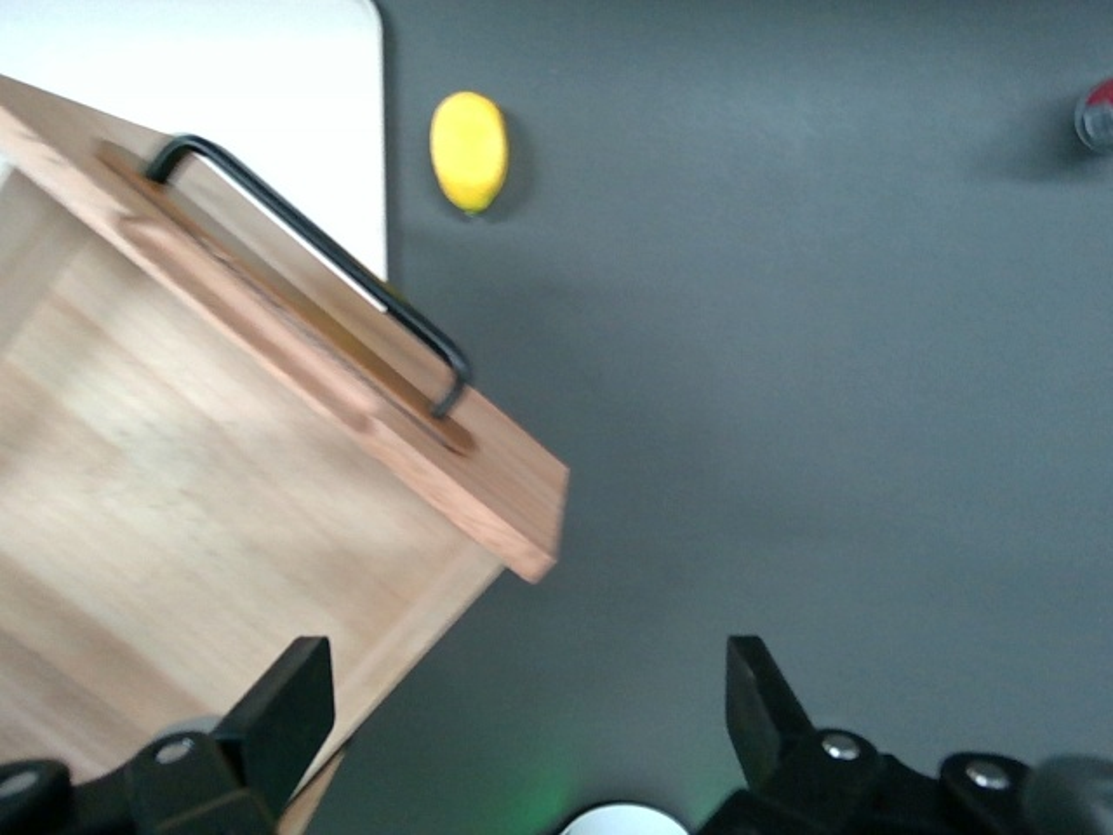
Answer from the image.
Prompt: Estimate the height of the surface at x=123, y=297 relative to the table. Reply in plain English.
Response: Its height is 9.7 in.

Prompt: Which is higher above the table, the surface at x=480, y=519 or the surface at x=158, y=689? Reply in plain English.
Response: It's the surface at x=480, y=519.

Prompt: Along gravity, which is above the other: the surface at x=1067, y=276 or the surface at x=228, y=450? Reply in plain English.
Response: It's the surface at x=228, y=450.

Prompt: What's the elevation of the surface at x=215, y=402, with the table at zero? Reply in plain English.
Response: Its height is 9.7 in.

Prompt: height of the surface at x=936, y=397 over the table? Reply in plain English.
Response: Its height is 0.0 in.

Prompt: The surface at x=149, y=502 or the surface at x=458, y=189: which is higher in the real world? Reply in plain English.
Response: The surface at x=149, y=502 is higher.

